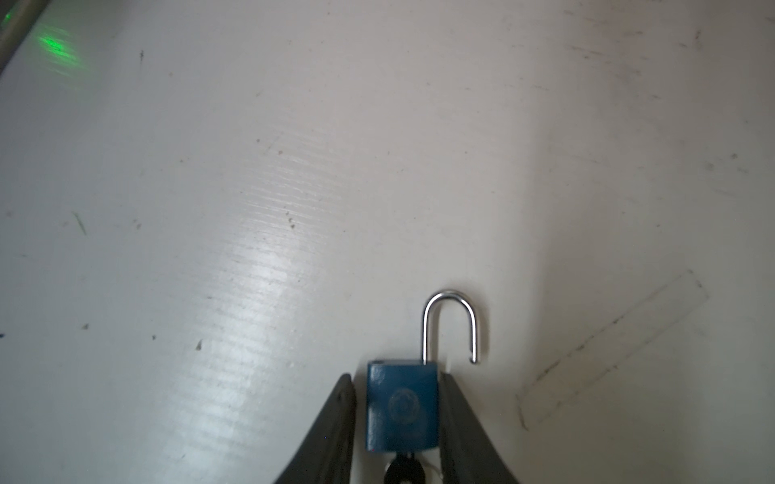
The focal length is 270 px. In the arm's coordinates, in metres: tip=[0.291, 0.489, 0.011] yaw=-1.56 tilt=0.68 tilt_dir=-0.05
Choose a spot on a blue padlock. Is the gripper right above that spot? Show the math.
Blue padlock: pixel (403, 406)
Going straight down, the gripper lands at: (394, 390)
Gap right in the image ≈ 0.003 m
Gap up in the image ≈ -0.003 m
Image right, in the arm's axes = (cos(yaw), sin(yaw)) = (cos(-1.56), sin(-1.56)) = (0.011, -1.000)
Image up, in the arm's axes = (-sin(yaw), cos(yaw)) = (1.000, 0.011)
Move = gap right × image right + gap up × image up = 0.003 × (0.011, -1.000) + (-0.003) × (1.000, 0.011) = (-0.003, -0.003) m
Goal = tip + move = (0.291, 0.489) + (-0.003, -0.003) = (0.288, 0.486) m
Length of the move = √((-0.003)² + (-0.003)²) = 0.004 m
Lined up (within 0.02 m)? 0.004 < 0.02, so yes
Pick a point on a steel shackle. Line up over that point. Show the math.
Steel shackle: pixel (450, 323)
Going straight down, the gripper lands at: (394, 390)
Gap right in the image ≈ 0.022 m
Gap up in the image ≈ 0.021 m
Image right, in the arm's axes = (cos(yaw), sin(yaw)) = (cos(-1.56), sin(-1.56)) = (0.011, -1.000)
Image up, in the arm's axes = (-sin(yaw), cos(yaw)) = (1.000, 0.011)
Move = gap right × image right + gap up × image up = 0.022 × (0.011, -1.000) + 0.021 × (1.000, 0.011) = (0.021, -0.022) m
Goal = tip + move = (0.291, 0.489) + (0.021, -0.022) = (0.312, 0.467) m
Length of the move = √(0.021² + (-0.022)²) = 0.030 m
Lined up already (within 0.02 m)? 0.030 ≥ 0.02, so no
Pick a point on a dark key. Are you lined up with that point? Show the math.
Dark key: pixel (405, 469)
Going straight down, the gripper lands at: (394, 390)
Gap right in the image ≈ 0.004 m
Gap up in the image ≈ -0.023 m
Image right, in the arm's axes = (cos(yaw), sin(yaw)) = (cos(-1.56), sin(-1.56)) = (0.011, -1.000)
Image up, in the arm's axes = (-sin(yaw), cos(yaw)) = (1.000, 0.011)
Move = gap right × image right + gap up × image up = 0.004 × (0.011, -1.000) + (-0.023) × (1.000, 0.011) = (-0.023, -0.004) m
Goal = tip + move = (0.291, 0.489) + (-0.023, -0.004) = (0.268, 0.485) m
Length of the move = √((-0.023)² + (-0.004)²) = 0.023 m
Lined up (within 0.02 m)? 0.023 ≥ 0.02, so no
